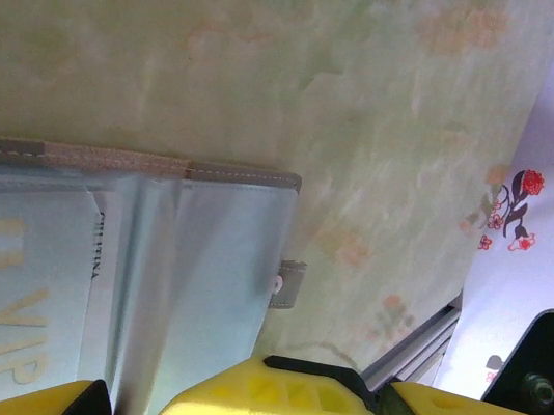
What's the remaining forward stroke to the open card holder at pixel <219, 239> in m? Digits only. 0.057
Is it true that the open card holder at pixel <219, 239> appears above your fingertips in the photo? yep
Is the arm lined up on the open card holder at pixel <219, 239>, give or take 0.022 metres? yep
